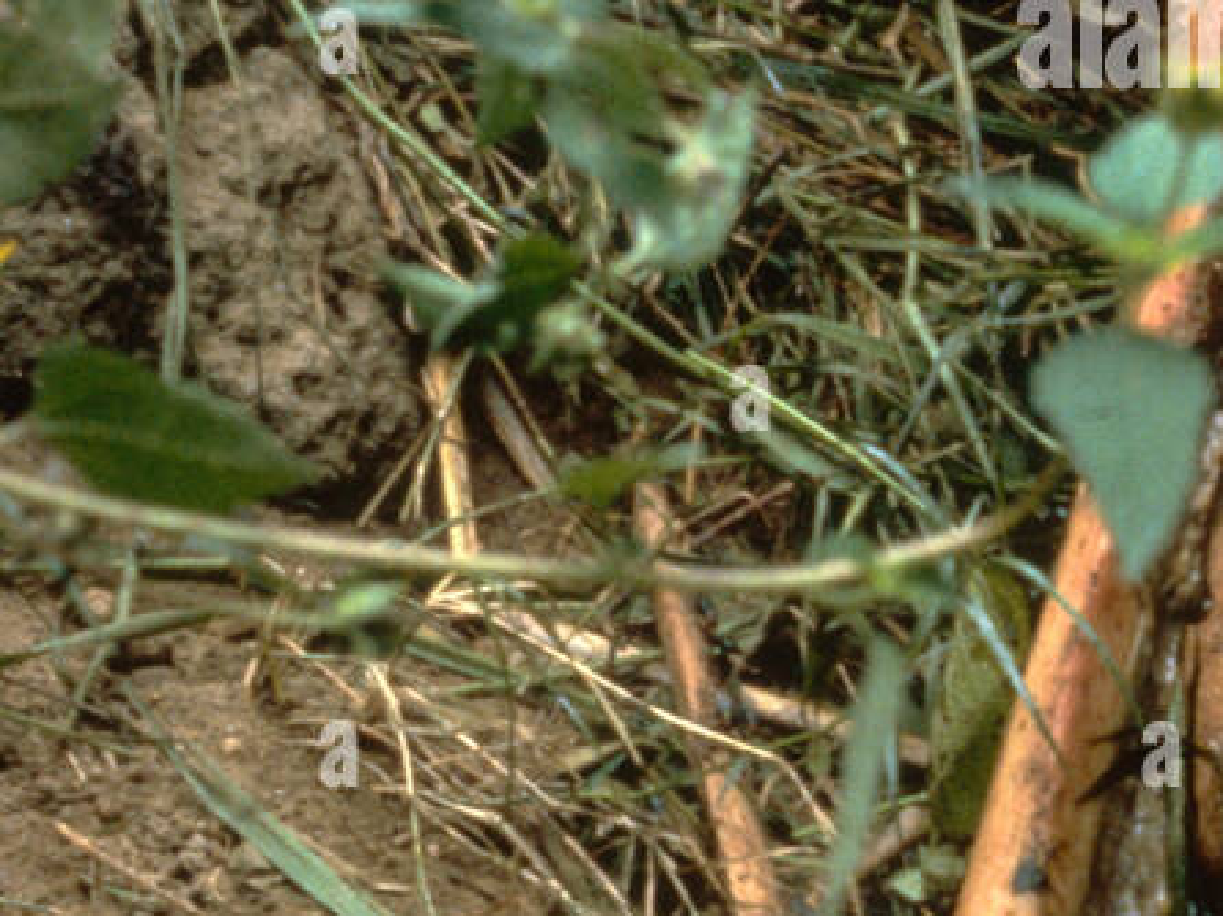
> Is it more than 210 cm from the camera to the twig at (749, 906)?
No
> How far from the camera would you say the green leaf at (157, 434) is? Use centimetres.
78.7 cm
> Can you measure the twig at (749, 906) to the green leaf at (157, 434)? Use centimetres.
29.5 cm
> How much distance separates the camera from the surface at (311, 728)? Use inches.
40.9 in
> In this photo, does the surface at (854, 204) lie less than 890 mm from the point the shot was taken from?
No
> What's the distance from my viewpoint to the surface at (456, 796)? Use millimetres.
1041 mm
